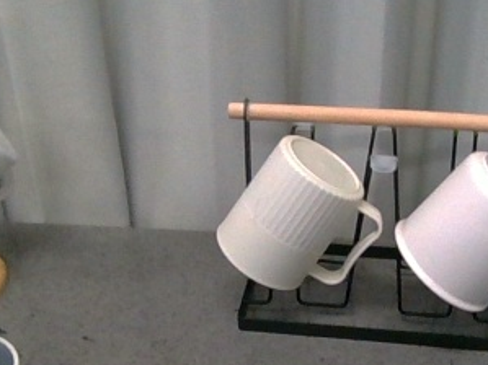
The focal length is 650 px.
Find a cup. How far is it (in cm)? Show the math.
Location: (304, 196)
Opposite edges: (260, 282), (347, 164)
Apparent size = sqrt((347 - 260)^2 + (282 - 164)^2) = 147 px
True size: about 11.4 cm
Distance from the camera = focal length * true size / apparent size = 650 * 11.4 / 147 = 50.4 cm
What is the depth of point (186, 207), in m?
0.703
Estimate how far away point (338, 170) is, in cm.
50.1
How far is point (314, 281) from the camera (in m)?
0.611
